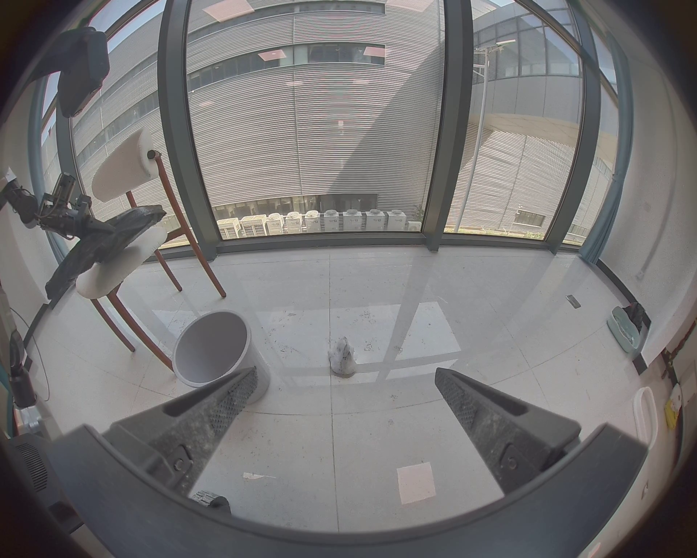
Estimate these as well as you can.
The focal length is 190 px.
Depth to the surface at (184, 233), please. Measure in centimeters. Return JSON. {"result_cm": 57.6}
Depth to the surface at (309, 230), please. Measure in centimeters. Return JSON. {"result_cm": 118.6}
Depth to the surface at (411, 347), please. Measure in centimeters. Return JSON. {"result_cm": 65.5}
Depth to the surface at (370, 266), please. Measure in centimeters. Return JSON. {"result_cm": 102.4}
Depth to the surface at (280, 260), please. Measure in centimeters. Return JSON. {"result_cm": 106.5}
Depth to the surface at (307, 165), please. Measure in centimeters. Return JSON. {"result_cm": 92.8}
